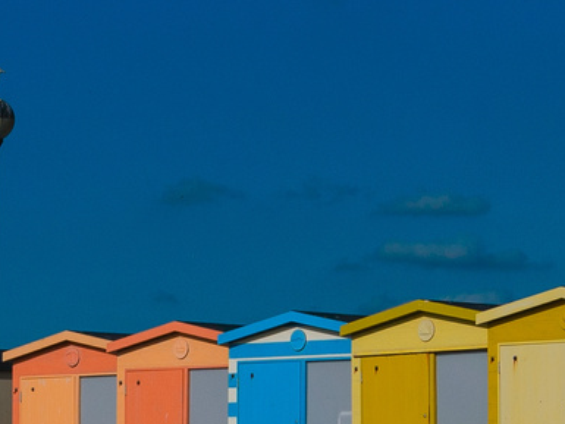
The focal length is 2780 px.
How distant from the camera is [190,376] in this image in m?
24.8

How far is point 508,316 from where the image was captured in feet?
72.9

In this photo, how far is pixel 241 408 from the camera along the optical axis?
2417 centimetres

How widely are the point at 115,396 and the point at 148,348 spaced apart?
684mm

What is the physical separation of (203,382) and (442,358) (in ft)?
9.23

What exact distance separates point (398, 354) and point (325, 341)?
0.80 m

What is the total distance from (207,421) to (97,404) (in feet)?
4.73

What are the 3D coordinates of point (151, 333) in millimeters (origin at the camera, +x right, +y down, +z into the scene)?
(-1167, 1092, 24944)

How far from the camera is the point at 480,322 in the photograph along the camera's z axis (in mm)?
22417

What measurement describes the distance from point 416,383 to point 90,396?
13.3 ft

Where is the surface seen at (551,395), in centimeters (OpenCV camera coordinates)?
(213, 145, 2191)

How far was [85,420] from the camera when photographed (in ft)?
84.5

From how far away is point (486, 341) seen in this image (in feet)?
73.7

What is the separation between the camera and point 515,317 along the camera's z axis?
875 inches

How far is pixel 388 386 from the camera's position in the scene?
23.0 metres

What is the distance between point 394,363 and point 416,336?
0.31 meters

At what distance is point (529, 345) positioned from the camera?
870 inches

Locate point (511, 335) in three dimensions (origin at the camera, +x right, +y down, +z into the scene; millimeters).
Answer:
(1839, 990, 22250)
